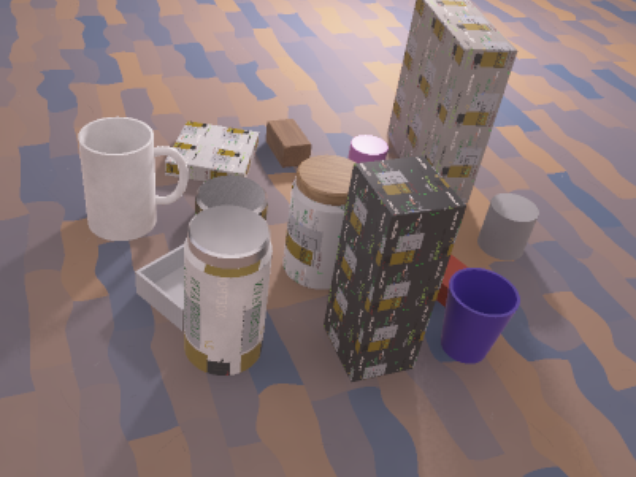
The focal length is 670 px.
the spot at x=224, y=317 distance from viewpoint:
0.561 m
the spot at x=371, y=290 camera range:
0.557 m
the cup at pixel x=473, y=327 range from camera:
0.627 m
proximity winner the box at pixel x=389, y=263 vs the spot at x=103, y=224:
The box at pixel x=389, y=263
lens-to-block at pixel x=287, y=141 distance:
0.882 m
the spot at x=149, y=222 camera distance:
0.752 m
